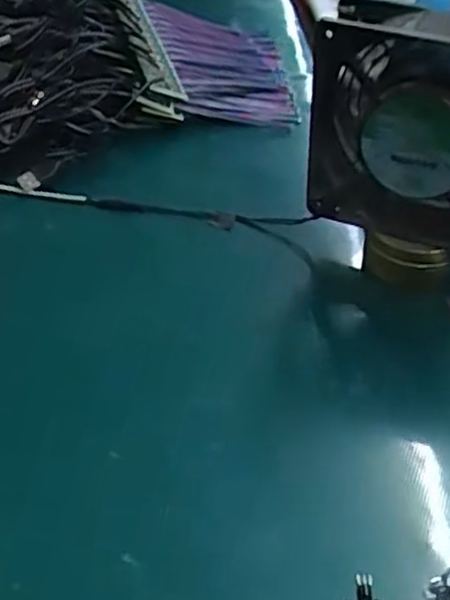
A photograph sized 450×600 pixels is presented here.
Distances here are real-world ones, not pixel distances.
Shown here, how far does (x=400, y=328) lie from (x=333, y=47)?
18.1 cm

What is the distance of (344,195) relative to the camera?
1.355 feet

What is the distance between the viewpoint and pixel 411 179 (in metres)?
0.379

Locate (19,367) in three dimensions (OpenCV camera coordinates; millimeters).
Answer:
(-171, 57, 596)

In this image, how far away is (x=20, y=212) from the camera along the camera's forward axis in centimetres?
52.3

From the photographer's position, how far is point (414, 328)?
17.53 inches

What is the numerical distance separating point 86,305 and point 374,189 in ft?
0.863

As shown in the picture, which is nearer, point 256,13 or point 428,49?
point 428,49

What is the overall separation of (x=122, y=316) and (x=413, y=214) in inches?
10.04

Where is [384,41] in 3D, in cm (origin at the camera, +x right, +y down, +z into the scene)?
(8.1, -13.0, 35.7)

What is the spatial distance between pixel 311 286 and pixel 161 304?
128mm

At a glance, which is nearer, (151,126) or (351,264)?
(351,264)

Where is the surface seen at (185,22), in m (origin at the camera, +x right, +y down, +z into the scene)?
(-0.035, -0.248, 0.644)

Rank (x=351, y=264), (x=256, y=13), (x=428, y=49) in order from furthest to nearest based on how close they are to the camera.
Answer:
(x=256, y=13), (x=351, y=264), (x=428, y=49)

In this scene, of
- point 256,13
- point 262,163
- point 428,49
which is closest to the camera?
point 428,49

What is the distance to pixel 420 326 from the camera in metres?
0.443

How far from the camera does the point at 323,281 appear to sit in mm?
476

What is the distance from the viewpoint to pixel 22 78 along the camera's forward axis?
0.512m

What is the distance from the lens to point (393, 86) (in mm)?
358

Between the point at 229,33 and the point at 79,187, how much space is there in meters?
0.240

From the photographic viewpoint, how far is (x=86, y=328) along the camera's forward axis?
573 millimetres

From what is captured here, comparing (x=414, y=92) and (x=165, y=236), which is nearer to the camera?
(x=414, y=92)

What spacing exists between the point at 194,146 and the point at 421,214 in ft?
0.730
